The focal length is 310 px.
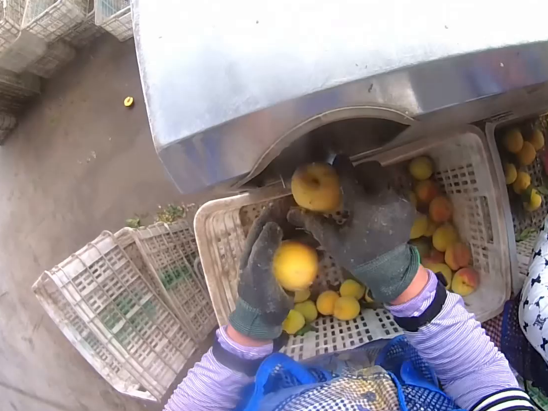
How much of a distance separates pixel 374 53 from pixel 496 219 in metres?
0.451

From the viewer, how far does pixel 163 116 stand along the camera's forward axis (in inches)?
7.57

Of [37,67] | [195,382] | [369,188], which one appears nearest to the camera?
[369,188]

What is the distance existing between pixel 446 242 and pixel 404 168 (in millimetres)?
213

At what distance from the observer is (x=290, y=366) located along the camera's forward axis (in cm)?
37.2

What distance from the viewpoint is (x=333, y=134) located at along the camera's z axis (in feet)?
1.173

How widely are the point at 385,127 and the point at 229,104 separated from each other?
0.250 metres

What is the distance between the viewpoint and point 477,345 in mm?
272

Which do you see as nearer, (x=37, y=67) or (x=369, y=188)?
(x=369, y=188)

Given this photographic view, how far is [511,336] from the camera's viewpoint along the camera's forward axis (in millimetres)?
415

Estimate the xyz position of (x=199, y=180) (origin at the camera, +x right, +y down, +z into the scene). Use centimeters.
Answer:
(-5.4, -1.8, 21.5)

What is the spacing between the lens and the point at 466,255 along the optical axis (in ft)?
1.856

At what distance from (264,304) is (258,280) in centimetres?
2.8

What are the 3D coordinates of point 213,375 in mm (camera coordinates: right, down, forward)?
(-73, 208, 324)

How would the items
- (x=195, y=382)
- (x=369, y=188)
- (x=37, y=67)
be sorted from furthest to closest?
1. (x=37, y=67)
2. (x=195, y=382)
3. (x=369, y=188)

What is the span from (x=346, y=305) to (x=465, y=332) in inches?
15.13

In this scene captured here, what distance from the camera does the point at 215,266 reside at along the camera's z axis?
19.62 inches

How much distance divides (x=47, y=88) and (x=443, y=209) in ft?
8.113

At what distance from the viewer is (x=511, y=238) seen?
1.415 ft

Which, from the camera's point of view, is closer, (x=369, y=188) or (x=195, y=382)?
(x=369, y=188)

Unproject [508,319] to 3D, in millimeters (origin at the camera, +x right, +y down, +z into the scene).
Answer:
(447, 227, 425)

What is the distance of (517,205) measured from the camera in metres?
0.653
